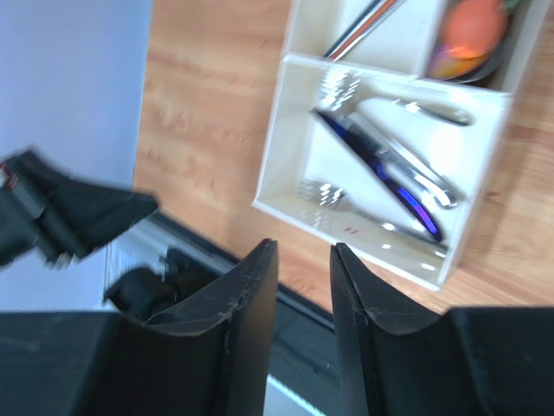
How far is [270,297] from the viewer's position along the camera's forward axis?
0.415ft

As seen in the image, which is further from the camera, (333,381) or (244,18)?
(244,18)

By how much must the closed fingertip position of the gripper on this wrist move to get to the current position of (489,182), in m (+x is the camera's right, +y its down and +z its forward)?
(0.196, -0.042, 0.196)

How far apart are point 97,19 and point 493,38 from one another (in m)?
0.599

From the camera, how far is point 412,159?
15.22 inches

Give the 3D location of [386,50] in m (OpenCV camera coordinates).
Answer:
(0.119, -0.171, 0.396)

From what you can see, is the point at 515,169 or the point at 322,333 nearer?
the point at 515,169

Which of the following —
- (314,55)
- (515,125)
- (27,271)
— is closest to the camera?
(515,125)

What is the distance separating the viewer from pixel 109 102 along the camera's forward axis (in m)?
0.694

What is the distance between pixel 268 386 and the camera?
54.9 cm

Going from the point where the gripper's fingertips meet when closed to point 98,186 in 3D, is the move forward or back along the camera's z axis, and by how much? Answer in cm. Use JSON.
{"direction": "forward", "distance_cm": 19.5}

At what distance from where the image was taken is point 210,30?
56.4 cm

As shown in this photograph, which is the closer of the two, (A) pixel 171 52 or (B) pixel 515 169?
(B) pixel 515 169

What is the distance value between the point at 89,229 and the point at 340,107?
0.969ft

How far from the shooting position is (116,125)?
0.723 metres

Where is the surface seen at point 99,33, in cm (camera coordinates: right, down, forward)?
(-29.3, -28.9, 63.4)

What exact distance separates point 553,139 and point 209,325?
0.361m

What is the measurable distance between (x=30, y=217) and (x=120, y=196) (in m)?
0.070

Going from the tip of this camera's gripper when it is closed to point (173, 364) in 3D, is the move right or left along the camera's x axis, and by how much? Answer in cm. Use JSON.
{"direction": "left", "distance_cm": 2.3}

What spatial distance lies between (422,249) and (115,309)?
406mm

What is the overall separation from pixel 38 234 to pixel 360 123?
1.091 feet

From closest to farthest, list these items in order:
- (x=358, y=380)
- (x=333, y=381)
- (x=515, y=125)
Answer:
(x=358, y=380) → (x=515, y=125) → (x=333, y=381)

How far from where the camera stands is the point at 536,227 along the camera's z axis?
0.325 m

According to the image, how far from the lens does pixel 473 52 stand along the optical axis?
29.8 cm

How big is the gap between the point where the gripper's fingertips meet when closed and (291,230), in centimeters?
35.6

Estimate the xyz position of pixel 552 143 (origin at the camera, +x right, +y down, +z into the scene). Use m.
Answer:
(0.244, -0.057, 0.310)

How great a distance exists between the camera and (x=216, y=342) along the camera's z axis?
0.185 ft
